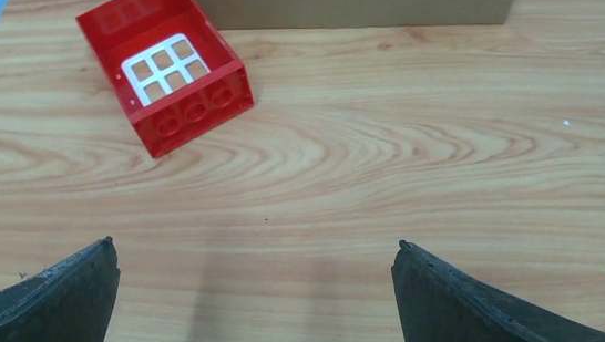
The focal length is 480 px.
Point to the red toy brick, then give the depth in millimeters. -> (165,64), 288 millimetres
